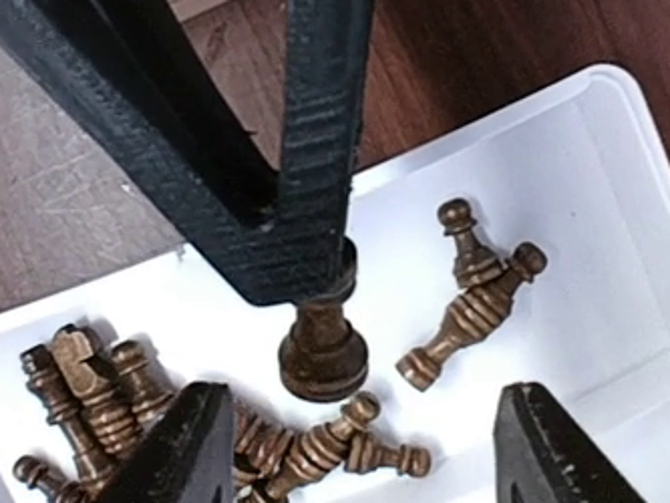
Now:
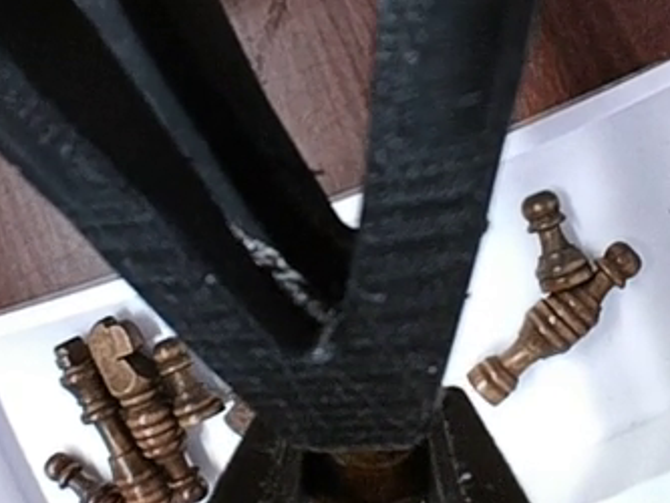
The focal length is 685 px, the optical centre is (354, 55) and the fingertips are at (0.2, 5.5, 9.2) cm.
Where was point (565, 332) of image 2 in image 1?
[481, 323]
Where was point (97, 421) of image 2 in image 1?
[61, 421]
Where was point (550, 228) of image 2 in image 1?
[463, 231]
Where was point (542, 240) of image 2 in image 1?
[456, 242]
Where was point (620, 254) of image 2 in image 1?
[528, 253]
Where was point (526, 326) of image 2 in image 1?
[446, 319]
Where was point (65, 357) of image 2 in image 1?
[30, 362]
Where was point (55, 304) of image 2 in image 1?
[20, 312]
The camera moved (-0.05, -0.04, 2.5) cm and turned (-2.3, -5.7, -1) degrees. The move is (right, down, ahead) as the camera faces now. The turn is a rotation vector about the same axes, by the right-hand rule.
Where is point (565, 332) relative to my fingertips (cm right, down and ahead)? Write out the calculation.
In image 1: (481, 323)
Lens distortion: too large to triangulate
Depth ≈ 16.8 cm
Right of the camera ≈ 5.7 cm
Down from the camera ≈ 7.5 cm
Offset = (right, down, depth) - fingertips = (5.7, 7.5, 16.8) - (0.2, 5.5, 9.2) = (5.5, 2.0, 7.6) cm
Is that point where the fingertips would close? no
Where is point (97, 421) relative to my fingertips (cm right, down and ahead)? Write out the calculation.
In image 1: (61, 421)
Lens distortion: too large to triangulate
Depth ≈ 18.0 cm
Right of the camera ≈ -7.9 cm
Down from the camera ≈ 11.3 cm
Offset = (right, down, depth) - fingertips = (-7.9, 11.3, 18.0) - (0.2, 5.5, 9.2) = (-8.1, 5.8, 8.8) cm
Is that point where the fingertips would close? no
